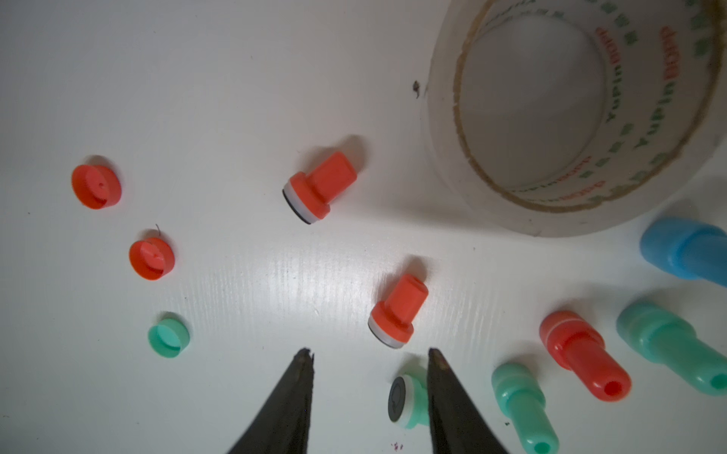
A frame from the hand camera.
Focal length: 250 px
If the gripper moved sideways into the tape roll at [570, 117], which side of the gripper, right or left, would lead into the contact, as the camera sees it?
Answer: right
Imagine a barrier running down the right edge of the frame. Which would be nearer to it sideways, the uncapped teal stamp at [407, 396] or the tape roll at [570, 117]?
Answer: the tape roll
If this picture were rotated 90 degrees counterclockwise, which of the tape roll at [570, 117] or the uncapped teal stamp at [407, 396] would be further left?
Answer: the tape roll
